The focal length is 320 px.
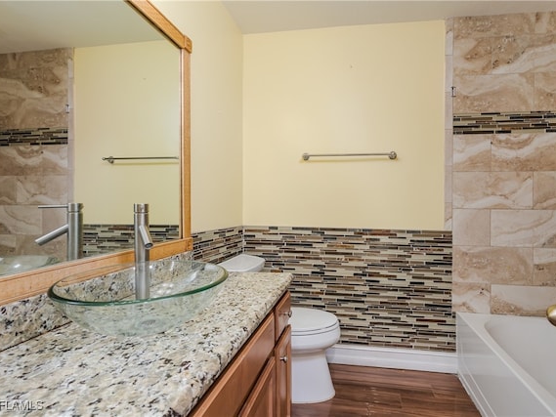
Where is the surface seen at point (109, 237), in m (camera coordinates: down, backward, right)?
(0.10, -1.14, -0.58)

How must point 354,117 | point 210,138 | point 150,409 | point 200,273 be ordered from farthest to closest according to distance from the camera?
point 354,117
point 210,138
point 200,273
point 150,409

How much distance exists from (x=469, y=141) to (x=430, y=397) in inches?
63.8

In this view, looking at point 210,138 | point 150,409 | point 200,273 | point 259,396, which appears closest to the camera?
point 150,409

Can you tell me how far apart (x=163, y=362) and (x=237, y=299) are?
439 mm

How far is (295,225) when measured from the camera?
7.69ft

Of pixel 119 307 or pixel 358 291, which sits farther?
pixel 358 291

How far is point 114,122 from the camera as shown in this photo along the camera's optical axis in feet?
3.85

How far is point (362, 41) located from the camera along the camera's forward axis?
87.9 inches

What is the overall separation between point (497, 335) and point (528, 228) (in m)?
0.72

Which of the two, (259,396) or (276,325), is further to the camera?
(276,325)

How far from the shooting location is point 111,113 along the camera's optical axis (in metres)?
1.16

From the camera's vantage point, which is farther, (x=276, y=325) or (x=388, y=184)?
(x=388, y=184)

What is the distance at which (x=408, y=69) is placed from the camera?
2169 mm

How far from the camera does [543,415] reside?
1.16 meters

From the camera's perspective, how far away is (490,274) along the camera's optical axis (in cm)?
210

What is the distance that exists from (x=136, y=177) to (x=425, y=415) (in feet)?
6.10

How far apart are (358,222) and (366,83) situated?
97cm

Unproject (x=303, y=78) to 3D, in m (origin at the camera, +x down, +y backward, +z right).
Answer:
(-0.94, -2.32, 0.19)

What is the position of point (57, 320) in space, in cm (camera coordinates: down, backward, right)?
(30, -88, -59)

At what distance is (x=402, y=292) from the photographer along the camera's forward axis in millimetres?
2188

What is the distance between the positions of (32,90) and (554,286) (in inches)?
111

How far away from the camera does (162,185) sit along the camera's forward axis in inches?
56.7
